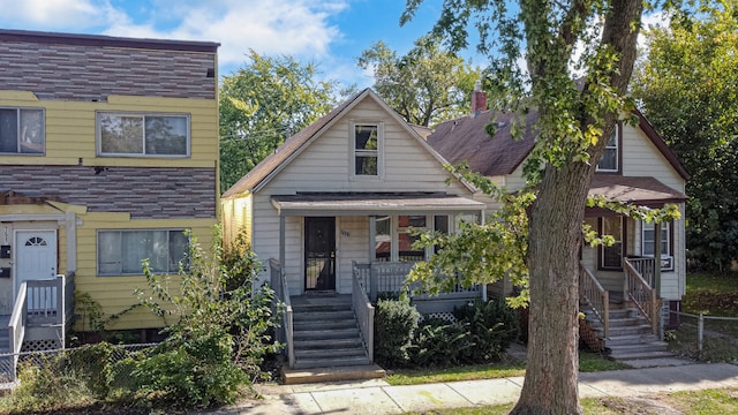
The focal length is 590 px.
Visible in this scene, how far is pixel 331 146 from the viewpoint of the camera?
51.7ft

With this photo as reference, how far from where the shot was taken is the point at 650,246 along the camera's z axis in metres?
17.9

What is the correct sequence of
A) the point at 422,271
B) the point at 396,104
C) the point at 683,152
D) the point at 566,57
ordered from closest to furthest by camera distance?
the point at 566,57 → the point at 422,271 → the point at 683,152 → the point at 396,104

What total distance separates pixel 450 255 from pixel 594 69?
3.29 meters

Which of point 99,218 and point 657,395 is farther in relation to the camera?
point 99,218

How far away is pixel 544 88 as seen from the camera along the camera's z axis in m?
7.43

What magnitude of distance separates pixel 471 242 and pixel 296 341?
5855mm

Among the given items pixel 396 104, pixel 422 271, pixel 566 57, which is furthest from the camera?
pixel 396 104

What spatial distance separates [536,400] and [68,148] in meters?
11.5

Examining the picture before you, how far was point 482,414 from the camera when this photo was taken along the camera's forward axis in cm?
951

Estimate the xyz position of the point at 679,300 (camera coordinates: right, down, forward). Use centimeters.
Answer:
(945, 282, 1789)

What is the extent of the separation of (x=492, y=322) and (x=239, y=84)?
25613 millimetres

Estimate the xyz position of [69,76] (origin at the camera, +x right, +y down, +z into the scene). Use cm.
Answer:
(-697, -305, 1369)

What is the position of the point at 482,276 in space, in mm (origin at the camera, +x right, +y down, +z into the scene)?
(1770, 1069, 9164)

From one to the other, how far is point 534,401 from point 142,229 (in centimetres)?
990

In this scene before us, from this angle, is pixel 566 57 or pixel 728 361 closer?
pixel 566 57

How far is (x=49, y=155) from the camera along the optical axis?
532 inches

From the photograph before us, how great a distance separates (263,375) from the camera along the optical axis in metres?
10.6

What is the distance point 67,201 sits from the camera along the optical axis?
13625mm

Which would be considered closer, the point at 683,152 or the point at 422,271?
the point at 422,271

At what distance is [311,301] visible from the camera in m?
14.7

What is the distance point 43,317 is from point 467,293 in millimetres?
10024

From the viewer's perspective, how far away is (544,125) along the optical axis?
288 inches
